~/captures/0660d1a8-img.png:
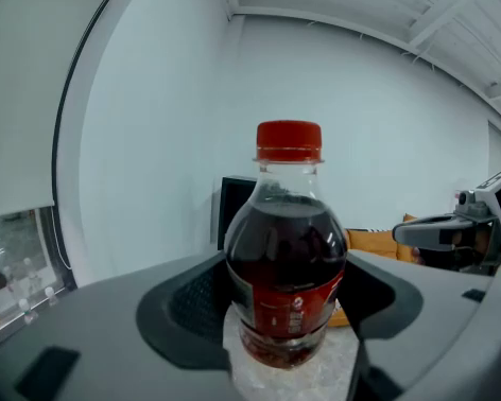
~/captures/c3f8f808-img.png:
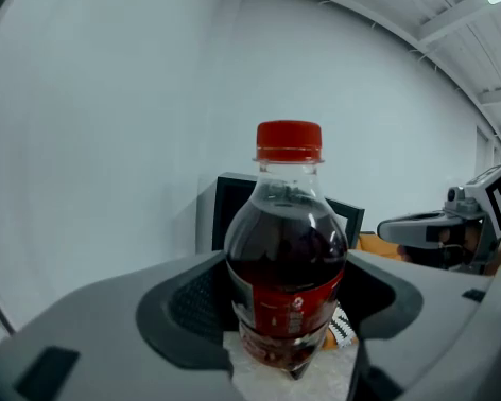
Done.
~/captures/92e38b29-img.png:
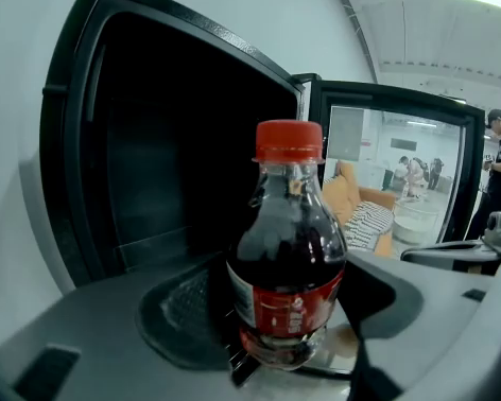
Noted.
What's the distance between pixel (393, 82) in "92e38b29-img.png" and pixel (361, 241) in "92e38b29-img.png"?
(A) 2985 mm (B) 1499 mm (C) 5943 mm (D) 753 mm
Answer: A
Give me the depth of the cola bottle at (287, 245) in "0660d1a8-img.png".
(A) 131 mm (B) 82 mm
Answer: B
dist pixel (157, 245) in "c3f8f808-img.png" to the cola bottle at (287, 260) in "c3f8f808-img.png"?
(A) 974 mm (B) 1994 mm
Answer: A
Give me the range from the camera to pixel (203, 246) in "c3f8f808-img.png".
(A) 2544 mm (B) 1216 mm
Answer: B
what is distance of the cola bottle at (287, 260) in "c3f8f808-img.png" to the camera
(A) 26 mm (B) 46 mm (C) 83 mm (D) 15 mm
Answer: C
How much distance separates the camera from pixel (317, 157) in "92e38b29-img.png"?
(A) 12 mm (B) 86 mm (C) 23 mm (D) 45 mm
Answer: B
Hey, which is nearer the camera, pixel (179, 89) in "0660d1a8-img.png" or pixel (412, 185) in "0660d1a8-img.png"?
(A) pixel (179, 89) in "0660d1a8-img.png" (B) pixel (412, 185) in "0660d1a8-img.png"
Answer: A
